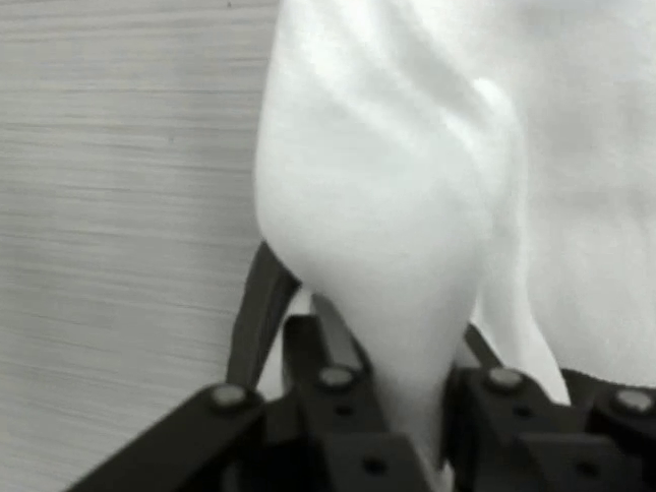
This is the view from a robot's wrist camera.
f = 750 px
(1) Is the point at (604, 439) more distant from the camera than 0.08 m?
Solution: Yes.
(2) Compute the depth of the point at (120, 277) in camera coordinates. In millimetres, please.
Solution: I'd say 266 mm.
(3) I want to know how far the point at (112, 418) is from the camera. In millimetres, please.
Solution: That's 291 mm.
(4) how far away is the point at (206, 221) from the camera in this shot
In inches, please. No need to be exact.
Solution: Roughly 10 in.
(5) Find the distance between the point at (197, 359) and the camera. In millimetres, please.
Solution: 266 mm, roughly.
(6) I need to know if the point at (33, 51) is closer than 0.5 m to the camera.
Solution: Yes.
